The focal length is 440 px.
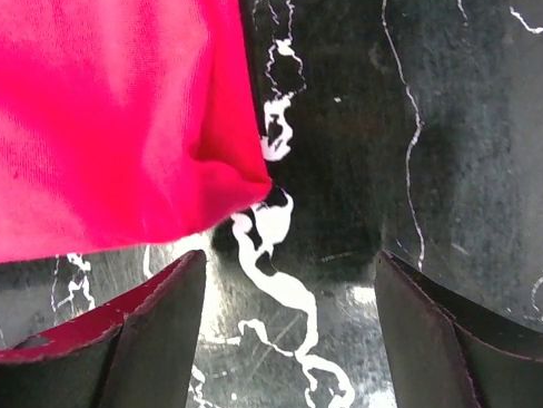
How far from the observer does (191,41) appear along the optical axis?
13.8 centimetres

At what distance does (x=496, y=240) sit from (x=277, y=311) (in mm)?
84

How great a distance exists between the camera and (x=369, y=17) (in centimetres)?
13.7

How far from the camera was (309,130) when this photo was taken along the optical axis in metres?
0.148

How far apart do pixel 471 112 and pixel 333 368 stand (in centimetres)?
10.9

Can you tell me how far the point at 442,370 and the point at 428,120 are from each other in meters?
0.087

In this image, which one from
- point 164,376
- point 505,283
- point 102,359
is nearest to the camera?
point 102,359

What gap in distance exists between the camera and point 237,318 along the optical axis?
0.559 ft

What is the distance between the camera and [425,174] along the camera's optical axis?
0.484 ft

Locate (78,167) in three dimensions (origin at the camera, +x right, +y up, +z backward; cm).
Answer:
(-6.4, 1.2, -14.8)

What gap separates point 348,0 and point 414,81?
0.033m

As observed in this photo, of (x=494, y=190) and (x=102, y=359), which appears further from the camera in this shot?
(x=494, y=190)

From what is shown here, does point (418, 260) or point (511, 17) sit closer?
point (511, 17)

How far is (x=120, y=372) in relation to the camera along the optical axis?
3.11 inches

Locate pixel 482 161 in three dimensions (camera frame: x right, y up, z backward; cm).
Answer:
(7.2, 1.5, -14.4)

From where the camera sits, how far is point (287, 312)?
16.7 cm

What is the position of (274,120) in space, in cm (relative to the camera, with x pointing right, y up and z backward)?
(0.1, 2.8, -14.9)

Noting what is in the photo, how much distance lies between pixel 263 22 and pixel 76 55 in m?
0.061

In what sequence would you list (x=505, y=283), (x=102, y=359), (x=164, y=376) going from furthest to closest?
(x=505, y=283)
(x=164, y=376)
(x=102, y=359)

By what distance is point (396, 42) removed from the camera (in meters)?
0.138

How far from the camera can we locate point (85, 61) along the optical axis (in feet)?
0.471

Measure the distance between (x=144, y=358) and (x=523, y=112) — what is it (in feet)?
0.440

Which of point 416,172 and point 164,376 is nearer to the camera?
point 164,376
